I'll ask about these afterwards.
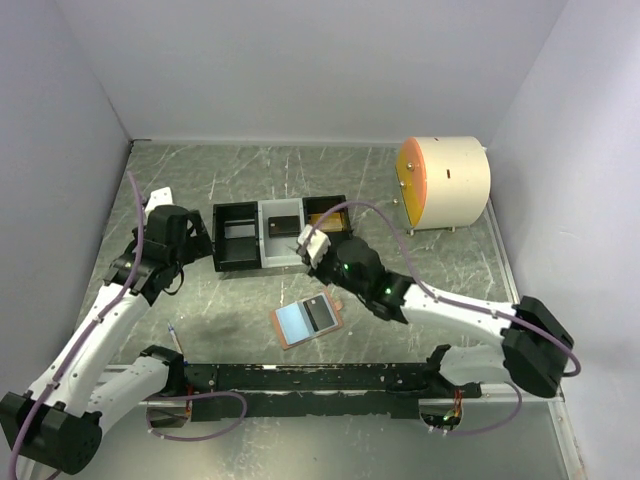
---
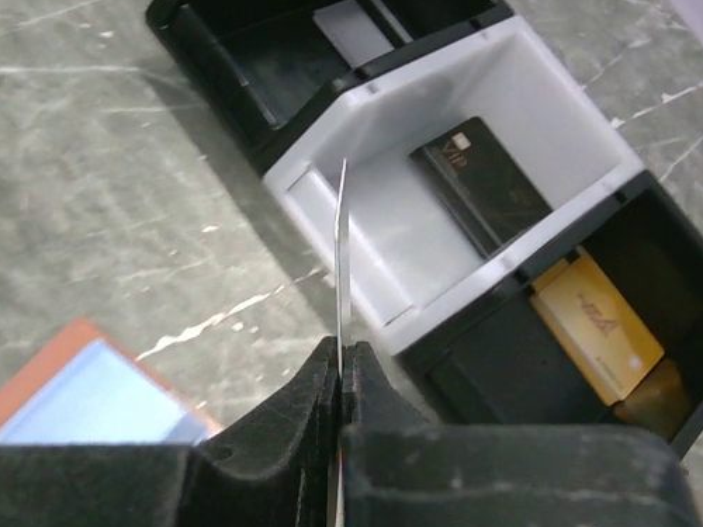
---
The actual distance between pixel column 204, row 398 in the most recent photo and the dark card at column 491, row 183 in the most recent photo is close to 8.9 inches.
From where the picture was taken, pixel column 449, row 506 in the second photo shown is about 1.2 inches away.
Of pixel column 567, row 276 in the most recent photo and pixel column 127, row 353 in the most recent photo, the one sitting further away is pixel column 567, row 276 in the most recent photo.
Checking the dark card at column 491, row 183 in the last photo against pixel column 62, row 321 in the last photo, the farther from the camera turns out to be the dark card at column 491, row 183 in the last photo.
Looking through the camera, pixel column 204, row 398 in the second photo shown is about 11.1 inches away.
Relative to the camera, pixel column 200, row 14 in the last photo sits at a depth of 13.2 inches.
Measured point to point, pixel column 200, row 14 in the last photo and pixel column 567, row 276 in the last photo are 11.1 inches apart.
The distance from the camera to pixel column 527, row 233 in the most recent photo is 11.0 inches.
